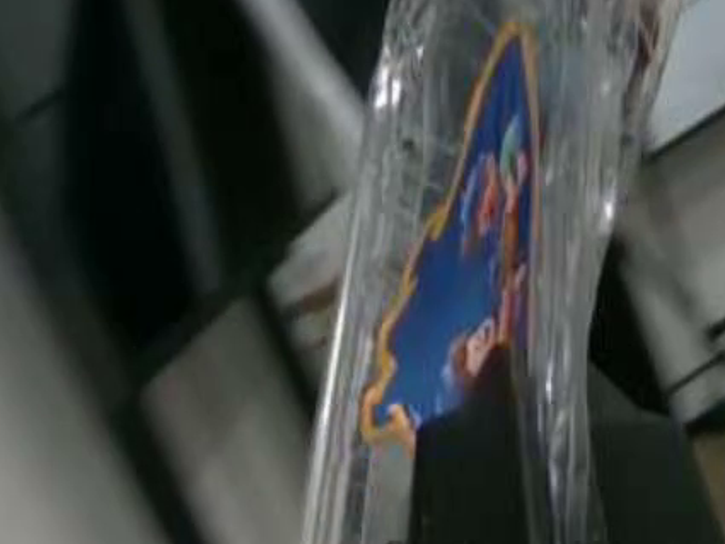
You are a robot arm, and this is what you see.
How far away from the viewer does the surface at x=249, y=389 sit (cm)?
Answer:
Around 108.9 centimeters
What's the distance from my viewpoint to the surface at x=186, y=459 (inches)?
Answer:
Around 34.2 inches
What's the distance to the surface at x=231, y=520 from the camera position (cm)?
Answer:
Around 92.0 centimeters
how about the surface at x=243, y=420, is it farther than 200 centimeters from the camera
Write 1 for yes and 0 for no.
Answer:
0
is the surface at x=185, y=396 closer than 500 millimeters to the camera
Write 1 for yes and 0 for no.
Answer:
0
